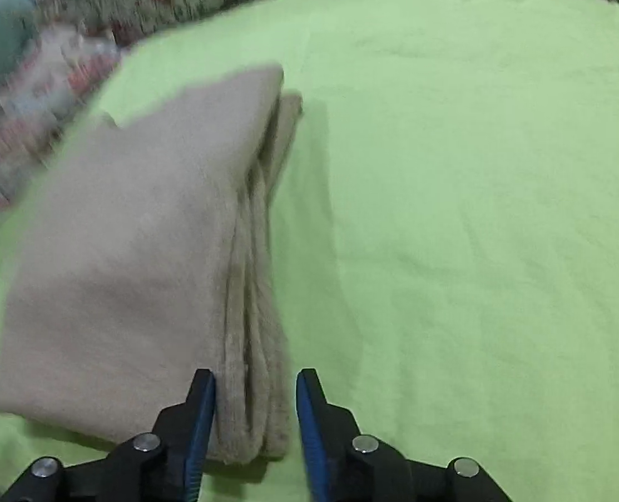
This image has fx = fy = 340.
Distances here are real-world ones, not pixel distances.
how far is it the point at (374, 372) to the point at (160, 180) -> 16.1 cm.
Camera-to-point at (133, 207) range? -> 18.6 cm.
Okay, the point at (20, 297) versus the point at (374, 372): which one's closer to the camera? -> The point at (374, 372).
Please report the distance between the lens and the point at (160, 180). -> 19.3 cm.
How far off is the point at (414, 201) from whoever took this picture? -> 18.8 cm.
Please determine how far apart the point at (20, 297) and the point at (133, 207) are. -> 11.0 cm.
